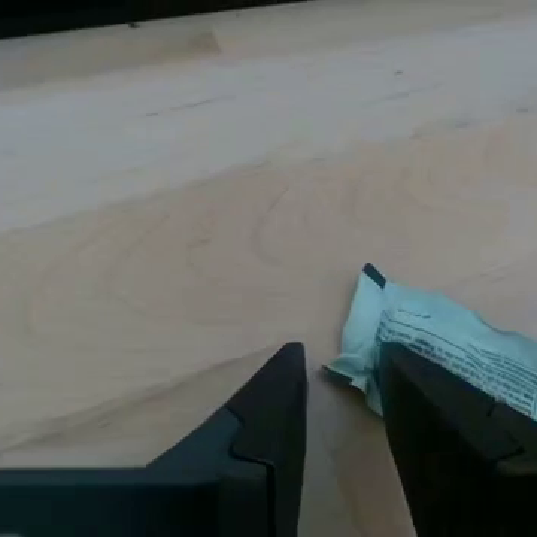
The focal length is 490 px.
Q1. How much must you move, and which ways, to put your fingers on the crumpled green-and-white sachet near (460, 351), in m? Tell me briefly.
A1. Head 0.023 m to the right, 0.008 m up and 0.011 m back.

